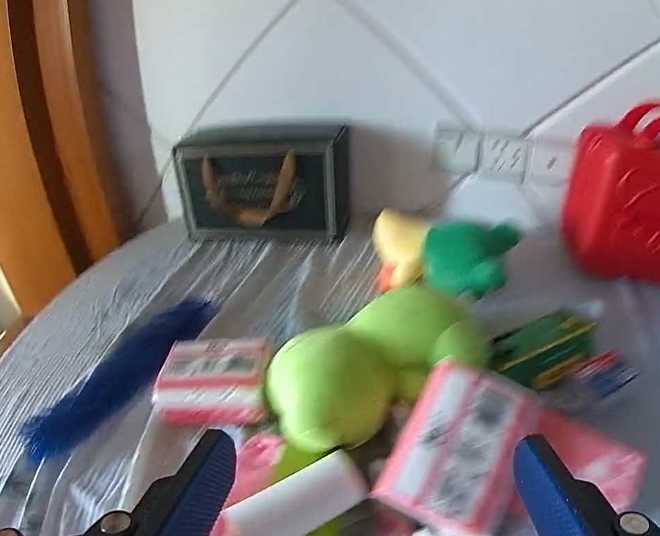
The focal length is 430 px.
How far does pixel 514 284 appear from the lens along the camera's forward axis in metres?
0.58

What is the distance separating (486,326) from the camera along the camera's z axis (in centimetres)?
50.5

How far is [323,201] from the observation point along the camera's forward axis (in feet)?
2.14

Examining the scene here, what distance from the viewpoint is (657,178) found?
0.46 metres

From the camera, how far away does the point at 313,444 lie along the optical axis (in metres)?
0.32

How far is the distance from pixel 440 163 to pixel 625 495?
22.75 inches

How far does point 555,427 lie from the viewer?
29.6cm

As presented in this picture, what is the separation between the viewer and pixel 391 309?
0.37 metres

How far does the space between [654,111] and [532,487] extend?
669 mm

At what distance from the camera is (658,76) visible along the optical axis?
1.660ft

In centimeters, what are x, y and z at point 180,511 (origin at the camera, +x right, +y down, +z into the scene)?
(-3.4, 5.0, 7.6)

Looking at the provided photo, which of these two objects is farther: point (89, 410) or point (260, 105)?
point (260, 105)

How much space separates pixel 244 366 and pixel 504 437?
0.832ft

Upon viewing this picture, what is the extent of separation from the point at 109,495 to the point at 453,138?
2.266 ft

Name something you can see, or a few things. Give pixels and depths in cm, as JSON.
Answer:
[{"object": "blue feather", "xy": [118, 382], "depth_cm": 44.5}, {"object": "white roll", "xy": [297, 499], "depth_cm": 26.7}, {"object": "pink-and-white box", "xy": [452, 458], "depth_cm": 26.0}, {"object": "lime-green plush", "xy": [366, 368], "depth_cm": 33.7}, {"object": "red toy case", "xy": [648, 217], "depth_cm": 48.9}]

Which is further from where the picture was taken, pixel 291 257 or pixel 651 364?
pixel 291 257

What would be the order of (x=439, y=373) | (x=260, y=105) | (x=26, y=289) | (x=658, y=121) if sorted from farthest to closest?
(x=26, y=289)
(x=260, y=105)
(x=658, y=121)
(x=439, y=373)

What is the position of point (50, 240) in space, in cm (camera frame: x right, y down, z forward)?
(-58.2, -7.7, 74.3)
